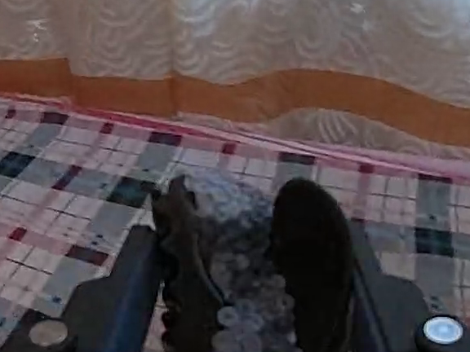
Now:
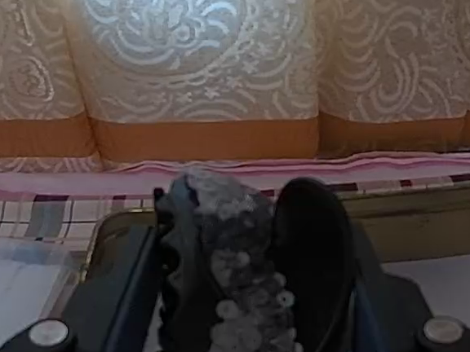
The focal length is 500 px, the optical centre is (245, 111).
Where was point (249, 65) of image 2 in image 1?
out of view
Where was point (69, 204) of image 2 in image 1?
out of view
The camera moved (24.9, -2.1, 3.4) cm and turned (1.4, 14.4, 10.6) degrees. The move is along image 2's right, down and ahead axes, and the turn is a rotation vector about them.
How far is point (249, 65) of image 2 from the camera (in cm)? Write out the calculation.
In image 1: out of view, so can't triangulate
Depth ≈ 28.9 cm
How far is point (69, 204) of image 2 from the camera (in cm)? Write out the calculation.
In image 1: out of view, so can't triangulate
Depth ≈ 27.8 cm
